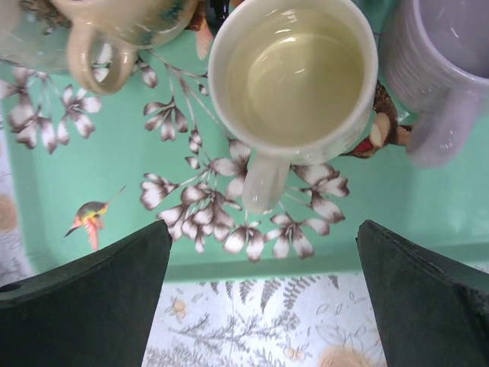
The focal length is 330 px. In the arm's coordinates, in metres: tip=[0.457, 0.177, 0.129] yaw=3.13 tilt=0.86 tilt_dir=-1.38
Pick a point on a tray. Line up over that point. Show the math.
Tray: at (487, 209)
Going straight down, the gripper lands at: (298, 203)
Gap right in the image ≈ 0.135 m
Gap up in the image ≈ -0.003 m
Image right, in the arm's axes = (cos(yaw), sin(yaw)) = (cos(3.13), sin(3.13)) = (-1.000, 0.012)
Image up, in the arm's axes = (-sin(yaw), cos(yaw)) = (-0.012, -1.000)
Move = gap right × image right + gap up × image up = 0.135 × (-1.000, 0.012) + (-0.003) × (-0.012, -1.000) = (-0.135, 0.005) m
Goal = tip + move = (0.457, 0.177) + (-0.135, 0.005) = (0.322, 0.182) m
Length of the move = √((-0.135)² + 0.005²) = 0.135 m
Lined up before the move (within 0.02 m)? 0.135 ≥ 0.02, so no
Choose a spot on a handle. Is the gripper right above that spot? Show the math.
Handle: at (264, 183)
Going straight down, the gripper lands at: (298, 203)
Gap right in the image ≈ -0.010 m
Gap up in the image ≈ 0.019 m
Image right, in the arm's axes = (cos(yaw), sin(yaw)) = (cos(3.13), sin(3.13)) = (-1.000, 0.012)
Image up, in the arm's axes = (-sin(yaw), cos(yaw)) = (-0.012, -1.000)
Move = gap right × image right + gap up × image up = -0.010 × (-1.000, 0.012) + 0.019 × (-0.012, -1.000) = (0.010, -0.019) m
Goal = tip + move = (0.457, 0.177) + (0.010, -0.019) = (0.467, 0.158) m
Length of the move = √(0.010² + (-0.019)²) = 0.021 m
Lined up (within 0.02 m)? 0.021 ≥ 0.02, so no
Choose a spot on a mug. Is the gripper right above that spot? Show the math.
Mug: at (471, 53)
Going straight down, the gripper lands at: (298, 203)
Gap right in the image ≈ 0.123 m
Gap up in the image ≈ 0.107 m
Image right, in the arm's axes = (cos(yaw), sin(yaw)) = (cos(3.13), sin(3.13)) = (-1.000, 0.012)
Image up, in the arm's axes = (-sin(yaw), cos(yaw)) = (-0.012, -1.000)
Move = gap right × image right + gap up × image up = 0.123 × (-1.000, 0.012) + 0.107 × (-0.012, -1.000) = (-0.124, -0.106) m
Goal = tip + move = (0.457, 0.177) + (-0.124, -0.106) = (0.333, 0.071) m
Length of the move = √((-0.124)² + (-0.106)²) = 0.163 m
Lined up (within 0.02 m)? 0.163 ≥ 0.02, so no
